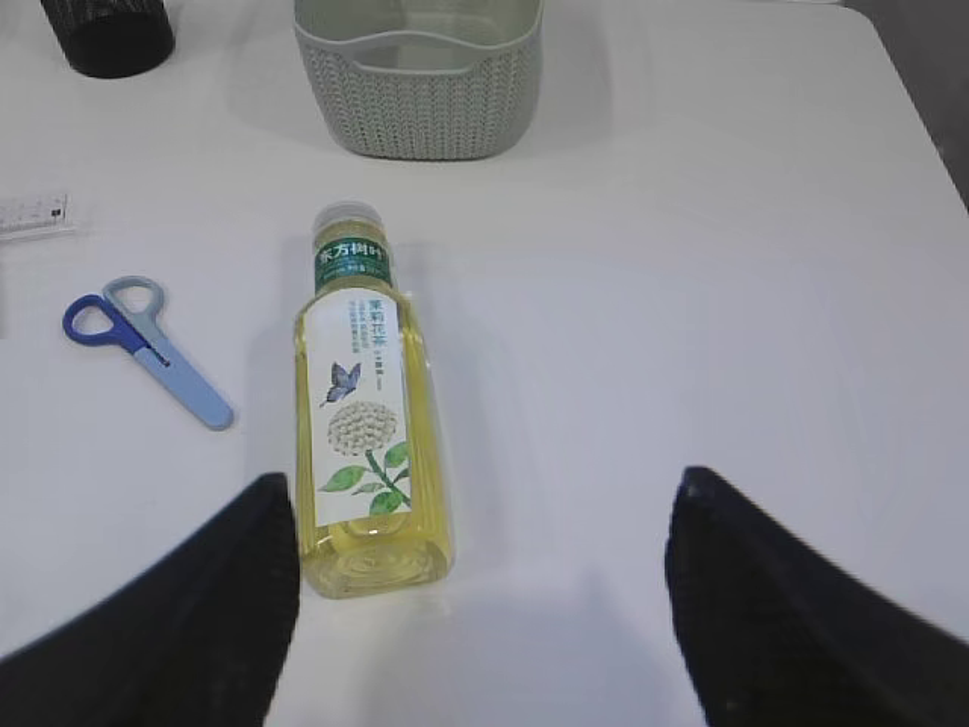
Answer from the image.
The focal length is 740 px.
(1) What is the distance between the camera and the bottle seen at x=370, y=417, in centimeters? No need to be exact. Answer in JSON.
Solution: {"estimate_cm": 31}
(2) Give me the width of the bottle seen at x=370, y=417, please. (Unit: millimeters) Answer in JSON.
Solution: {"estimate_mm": 60}
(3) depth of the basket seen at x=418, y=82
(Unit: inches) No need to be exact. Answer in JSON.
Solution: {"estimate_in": 17}
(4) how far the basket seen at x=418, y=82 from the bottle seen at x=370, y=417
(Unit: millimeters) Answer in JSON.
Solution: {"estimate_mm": 224}
